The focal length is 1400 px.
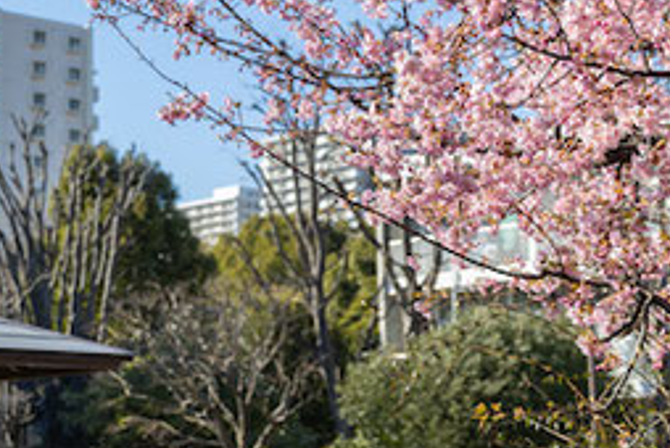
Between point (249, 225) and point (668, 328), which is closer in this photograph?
point (668, 328)

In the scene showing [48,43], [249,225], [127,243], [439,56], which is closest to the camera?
[439,56]

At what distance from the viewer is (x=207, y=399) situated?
84.8 ft

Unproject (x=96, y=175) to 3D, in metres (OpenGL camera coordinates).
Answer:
(-6.29, 1.26, -36.51)

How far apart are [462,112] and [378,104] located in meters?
0.66

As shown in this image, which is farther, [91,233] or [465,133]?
[91,233]

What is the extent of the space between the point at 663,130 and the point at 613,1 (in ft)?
1.97

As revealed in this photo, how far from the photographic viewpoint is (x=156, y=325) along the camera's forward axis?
30.7 m

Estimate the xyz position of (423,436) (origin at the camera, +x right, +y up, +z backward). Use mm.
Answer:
(1372, -3370, -23001)

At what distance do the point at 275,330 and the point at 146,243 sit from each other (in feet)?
27.9

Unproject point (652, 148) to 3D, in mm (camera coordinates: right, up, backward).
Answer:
(1370, 334, -6296)

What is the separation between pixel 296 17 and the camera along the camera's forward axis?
7643 mm

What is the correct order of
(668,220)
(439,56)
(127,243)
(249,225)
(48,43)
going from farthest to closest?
(48,43) > (249,225) > (127,243) > (668,220) > (439,56)

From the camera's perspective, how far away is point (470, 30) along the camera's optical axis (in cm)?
618

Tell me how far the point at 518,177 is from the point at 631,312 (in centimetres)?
93

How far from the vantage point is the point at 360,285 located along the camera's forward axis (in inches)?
1443

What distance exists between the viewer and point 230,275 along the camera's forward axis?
120 ft

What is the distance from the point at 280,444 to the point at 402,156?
18827 mm

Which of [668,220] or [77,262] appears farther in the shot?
[77,262]

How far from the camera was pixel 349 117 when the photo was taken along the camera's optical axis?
289 inches

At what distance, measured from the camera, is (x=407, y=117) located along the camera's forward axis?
6990 millimetres

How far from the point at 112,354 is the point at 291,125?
14.0ft

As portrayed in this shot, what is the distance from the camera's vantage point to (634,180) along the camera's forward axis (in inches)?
292
